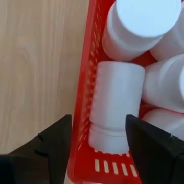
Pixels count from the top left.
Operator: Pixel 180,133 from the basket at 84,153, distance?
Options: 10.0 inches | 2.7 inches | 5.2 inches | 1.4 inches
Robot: 2.7 inches
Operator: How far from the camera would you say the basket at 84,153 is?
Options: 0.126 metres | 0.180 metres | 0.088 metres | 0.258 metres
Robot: 0.126 metres
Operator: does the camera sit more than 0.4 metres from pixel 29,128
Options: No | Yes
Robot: No
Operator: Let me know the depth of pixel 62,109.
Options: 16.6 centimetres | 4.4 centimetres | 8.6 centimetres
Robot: 16.6 centimetres
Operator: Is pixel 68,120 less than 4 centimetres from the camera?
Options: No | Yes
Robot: No
